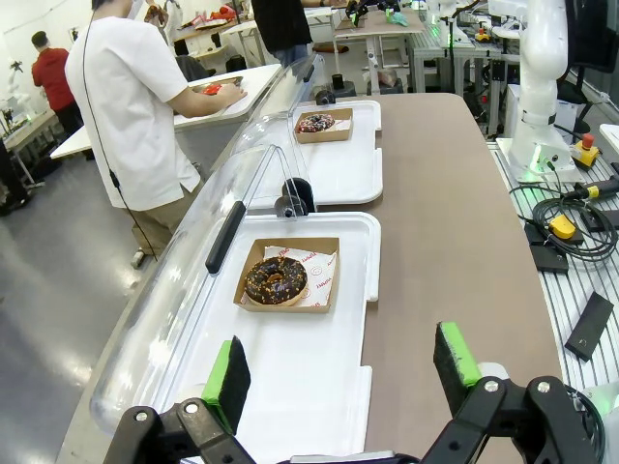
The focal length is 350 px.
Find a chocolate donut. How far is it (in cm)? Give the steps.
Location: (276, 280)
Edges: (246, 280), (307, 282)
Apparent span = sqrt((307 - 246)**2 + (282 - 280)**2) = 61 px
Real span ~ 9.0 cm
Distance = focal length * real span / apparent span = 350 * 9.0 / 61 = 51.6 cm
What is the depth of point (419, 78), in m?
2.31
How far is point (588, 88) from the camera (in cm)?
302.7
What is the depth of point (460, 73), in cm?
216.9
